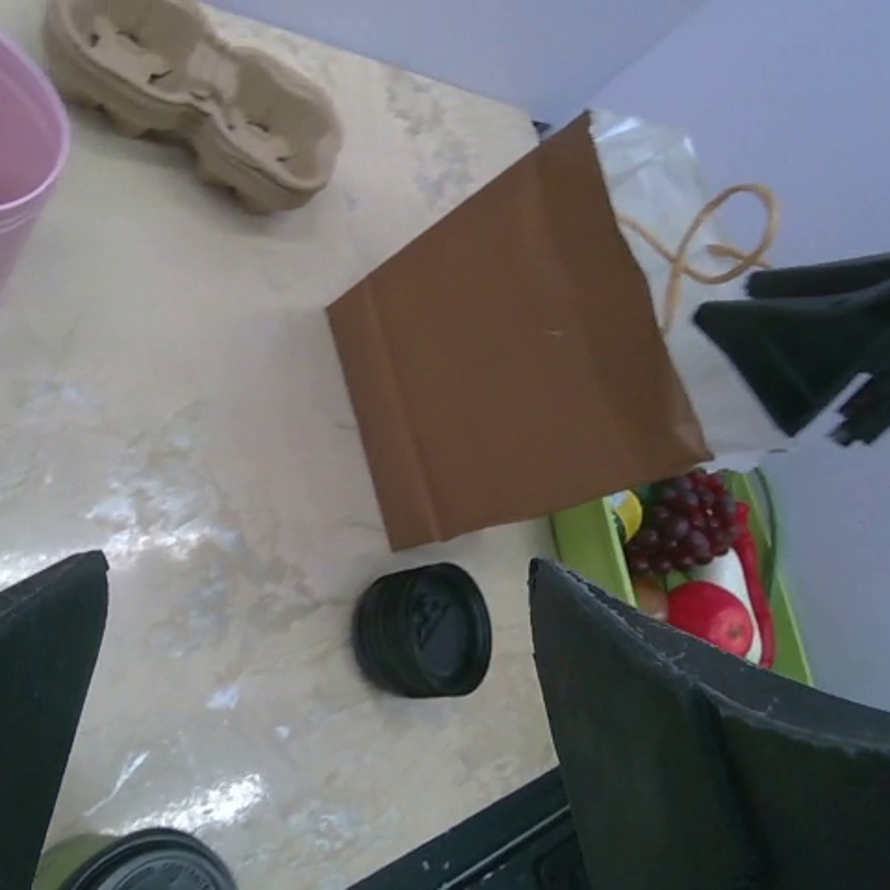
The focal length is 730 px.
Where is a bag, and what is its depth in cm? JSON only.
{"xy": [521, 388], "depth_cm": 46.0}
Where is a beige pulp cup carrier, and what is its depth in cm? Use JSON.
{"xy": [241, 91], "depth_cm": 54.9}
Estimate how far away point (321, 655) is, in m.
0.507
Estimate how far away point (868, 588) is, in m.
0.706
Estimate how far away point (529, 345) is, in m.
0.452
